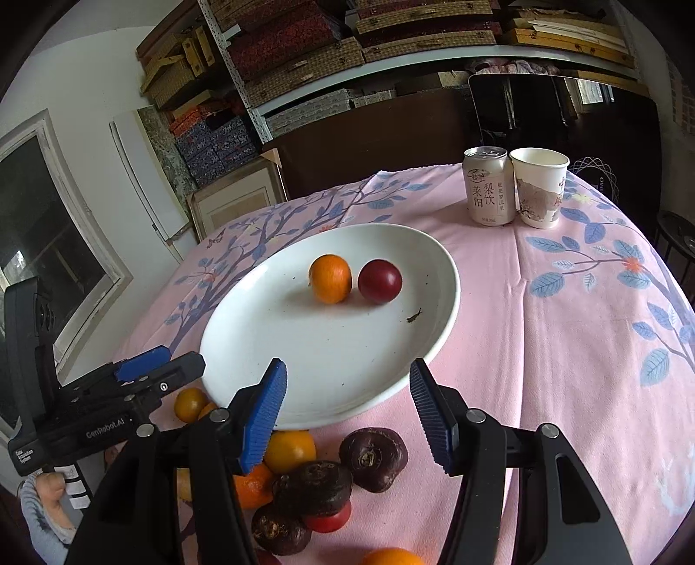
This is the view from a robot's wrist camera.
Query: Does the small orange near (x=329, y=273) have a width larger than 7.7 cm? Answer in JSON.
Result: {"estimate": false}
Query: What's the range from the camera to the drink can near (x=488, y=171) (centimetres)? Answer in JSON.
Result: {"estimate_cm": 24.4}
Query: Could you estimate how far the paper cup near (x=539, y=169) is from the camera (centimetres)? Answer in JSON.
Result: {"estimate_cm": 20.1}
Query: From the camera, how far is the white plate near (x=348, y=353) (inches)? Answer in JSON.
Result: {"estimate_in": 8.6}
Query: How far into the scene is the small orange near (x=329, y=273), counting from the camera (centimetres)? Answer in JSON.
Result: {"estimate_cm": 24.4}
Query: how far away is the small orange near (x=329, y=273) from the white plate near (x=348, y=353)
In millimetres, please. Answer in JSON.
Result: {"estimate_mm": 75}
